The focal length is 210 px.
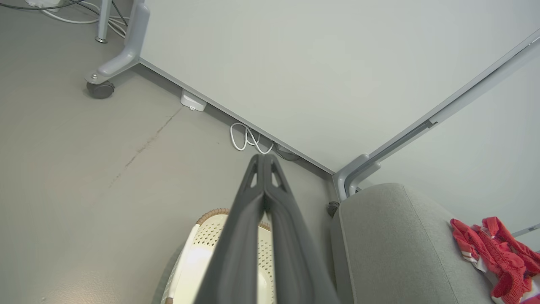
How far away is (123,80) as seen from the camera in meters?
0.68

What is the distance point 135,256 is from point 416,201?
0.70m

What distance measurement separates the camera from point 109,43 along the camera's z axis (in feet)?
2.48

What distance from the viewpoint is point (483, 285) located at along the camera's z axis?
0.41m

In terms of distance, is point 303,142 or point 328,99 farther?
point 303,142

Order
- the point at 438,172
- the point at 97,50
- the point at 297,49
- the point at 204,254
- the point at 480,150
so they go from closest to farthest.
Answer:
1. the point at 204,254
2. the point at 297,49
3. the point at 97,50
4. the point at 480,150
5. the point at 438,172

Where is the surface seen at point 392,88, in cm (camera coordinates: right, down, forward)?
(41.4, -19.3, 68.3)

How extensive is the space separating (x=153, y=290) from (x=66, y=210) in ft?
0.77

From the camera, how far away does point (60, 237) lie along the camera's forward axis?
361 mm

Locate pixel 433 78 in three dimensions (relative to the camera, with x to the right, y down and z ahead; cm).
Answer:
(53.2, -21.8, 65.2)

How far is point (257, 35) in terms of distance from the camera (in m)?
0.61

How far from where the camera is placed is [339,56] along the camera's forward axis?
0.64 meters

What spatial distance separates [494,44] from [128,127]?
1.10 metres

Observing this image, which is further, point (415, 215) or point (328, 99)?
point (328, 99)

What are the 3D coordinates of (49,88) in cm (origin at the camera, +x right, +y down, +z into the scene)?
(-58.5, -15.4, 51.8)

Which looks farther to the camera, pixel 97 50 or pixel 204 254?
pixel 97 50

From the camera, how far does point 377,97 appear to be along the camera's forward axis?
709mm

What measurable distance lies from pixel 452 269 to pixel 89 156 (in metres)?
0.85

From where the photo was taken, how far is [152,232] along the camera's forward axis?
0.46 metres

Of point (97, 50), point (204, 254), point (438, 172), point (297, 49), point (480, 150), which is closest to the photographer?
point (204, 254)

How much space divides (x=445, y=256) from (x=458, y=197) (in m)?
0.77

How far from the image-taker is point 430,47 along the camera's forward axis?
594 millimetres

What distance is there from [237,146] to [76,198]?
19.32 inches
